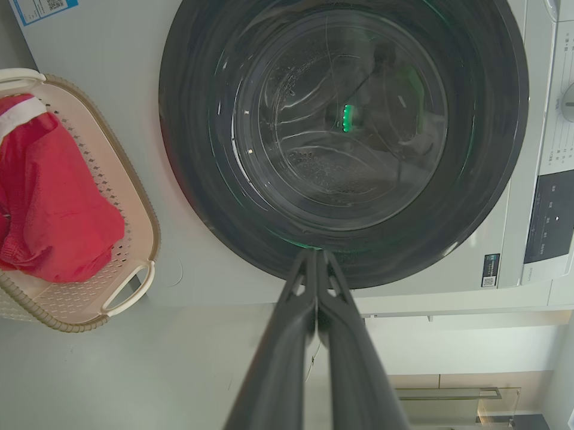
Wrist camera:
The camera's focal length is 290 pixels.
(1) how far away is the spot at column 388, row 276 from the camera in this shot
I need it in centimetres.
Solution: approximately 42 centimeters
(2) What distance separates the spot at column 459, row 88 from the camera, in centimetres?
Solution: approximately 35 centimeters
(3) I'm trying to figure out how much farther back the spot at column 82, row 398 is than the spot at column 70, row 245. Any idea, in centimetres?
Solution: approximately 12 centimeters
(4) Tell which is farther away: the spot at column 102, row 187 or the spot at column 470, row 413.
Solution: the spot at column 470, row 413
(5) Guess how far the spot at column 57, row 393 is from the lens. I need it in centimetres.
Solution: approximately 47 centimeters
